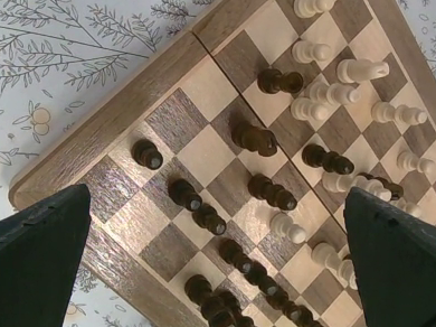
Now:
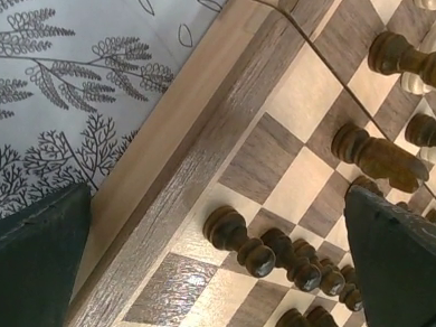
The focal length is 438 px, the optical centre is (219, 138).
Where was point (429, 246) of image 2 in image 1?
on the gripper
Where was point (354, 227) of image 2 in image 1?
on the gripper
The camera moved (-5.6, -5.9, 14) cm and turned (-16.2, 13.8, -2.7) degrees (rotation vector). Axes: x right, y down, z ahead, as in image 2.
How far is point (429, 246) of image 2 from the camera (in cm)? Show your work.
Match in image 1: it moves with the camera, so can't triangulate
Depth by eye ≈ 9.0 cm
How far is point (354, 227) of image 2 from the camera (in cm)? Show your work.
Match in image 1: it moves with the camera, so can't triangulate
Depth by eye ≈ 13.6 cm
